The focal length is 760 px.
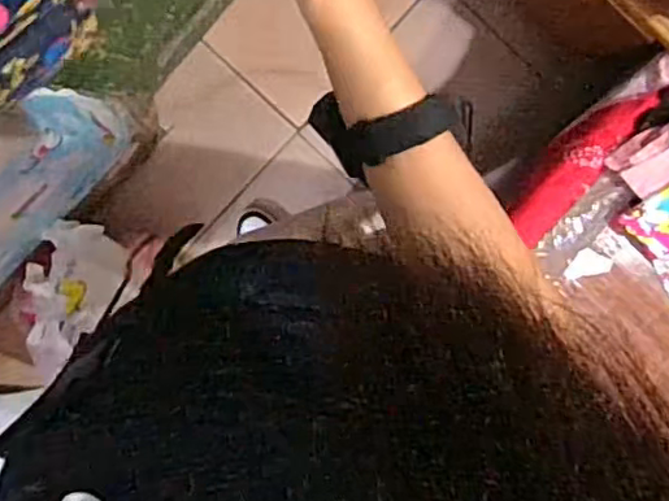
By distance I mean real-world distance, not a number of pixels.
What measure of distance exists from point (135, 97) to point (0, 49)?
35.10 inches

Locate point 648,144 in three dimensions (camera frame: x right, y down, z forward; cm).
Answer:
(40.9, -13.9, 94.8)

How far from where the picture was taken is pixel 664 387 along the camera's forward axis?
3.418 feet

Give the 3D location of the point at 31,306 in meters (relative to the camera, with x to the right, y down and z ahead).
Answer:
(-0.508, 0.087, 1.342)

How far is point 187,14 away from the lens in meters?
1.273

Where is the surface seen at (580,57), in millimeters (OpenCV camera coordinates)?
(402, -316, 1184)

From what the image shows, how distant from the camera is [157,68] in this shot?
1317 millimetres

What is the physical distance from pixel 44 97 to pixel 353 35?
76.2 centimetres

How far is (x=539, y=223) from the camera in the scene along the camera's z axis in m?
1.030

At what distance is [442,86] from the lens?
1.399 m

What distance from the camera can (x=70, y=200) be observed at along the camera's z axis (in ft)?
4.234

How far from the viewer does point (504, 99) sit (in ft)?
4.398

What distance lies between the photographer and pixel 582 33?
1164mm

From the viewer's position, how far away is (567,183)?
1.010 metres
